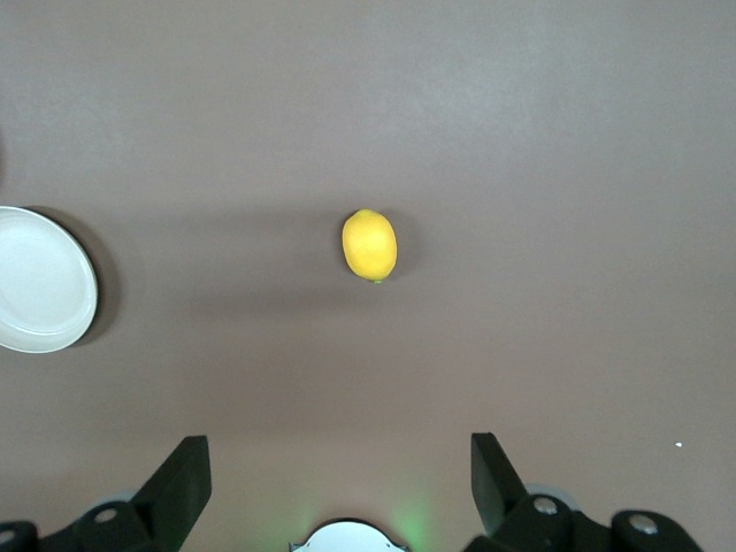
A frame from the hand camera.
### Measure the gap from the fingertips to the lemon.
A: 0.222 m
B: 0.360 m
B

